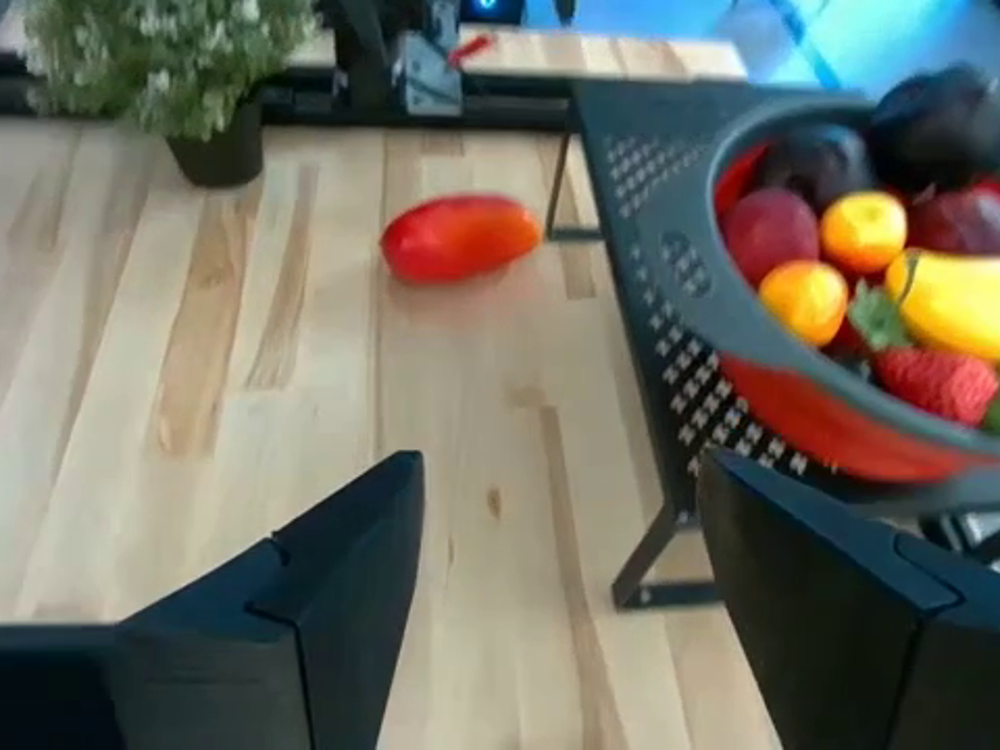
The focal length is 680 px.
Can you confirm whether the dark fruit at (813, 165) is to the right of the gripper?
Yes.

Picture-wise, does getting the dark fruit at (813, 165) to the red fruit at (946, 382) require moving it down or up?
down

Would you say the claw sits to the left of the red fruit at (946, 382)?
Yes.

